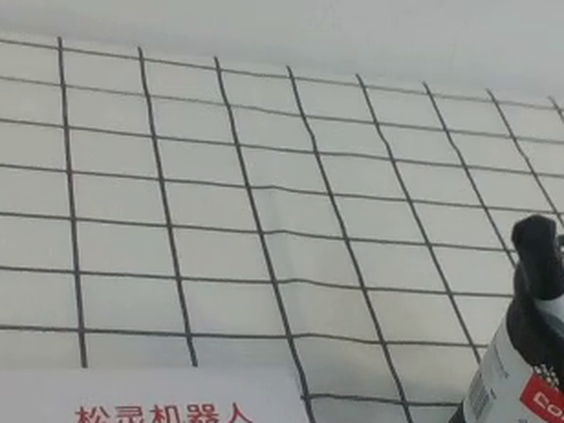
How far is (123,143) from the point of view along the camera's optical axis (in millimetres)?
611

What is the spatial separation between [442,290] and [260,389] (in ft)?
0.58

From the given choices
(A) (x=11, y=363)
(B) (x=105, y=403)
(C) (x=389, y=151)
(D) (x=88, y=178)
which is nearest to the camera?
(B) (x=105, y=403)

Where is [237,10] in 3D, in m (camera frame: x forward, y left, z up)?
(0.700, 0.028, 0.124)

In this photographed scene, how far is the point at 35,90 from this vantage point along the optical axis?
63.4 cm

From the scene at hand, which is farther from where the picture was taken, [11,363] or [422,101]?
[422,101]

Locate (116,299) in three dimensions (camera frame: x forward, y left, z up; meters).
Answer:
(0.510, 0.076, -0.041)

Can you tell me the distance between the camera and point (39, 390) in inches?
15.46

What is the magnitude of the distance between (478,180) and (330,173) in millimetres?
94

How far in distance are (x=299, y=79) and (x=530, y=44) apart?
0.537 ft

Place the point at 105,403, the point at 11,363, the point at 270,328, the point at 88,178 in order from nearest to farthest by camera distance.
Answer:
the point at 105,403 < the point at 11,363 < the point at 270,328 < the point at 88,178

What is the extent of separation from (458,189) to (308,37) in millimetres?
148

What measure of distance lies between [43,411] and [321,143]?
0.31 m

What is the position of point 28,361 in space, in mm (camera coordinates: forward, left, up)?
(468, 107, -64)

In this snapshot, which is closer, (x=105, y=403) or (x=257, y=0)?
(x=105, y=403)

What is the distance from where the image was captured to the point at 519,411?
1.374 ft

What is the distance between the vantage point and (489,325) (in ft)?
1.81

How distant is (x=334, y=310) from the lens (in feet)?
1.76

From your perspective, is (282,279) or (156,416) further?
(282,279)

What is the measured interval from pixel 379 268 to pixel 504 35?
0.25 metres

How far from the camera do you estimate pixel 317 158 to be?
64.3cm

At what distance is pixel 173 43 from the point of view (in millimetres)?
706

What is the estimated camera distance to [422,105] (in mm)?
720
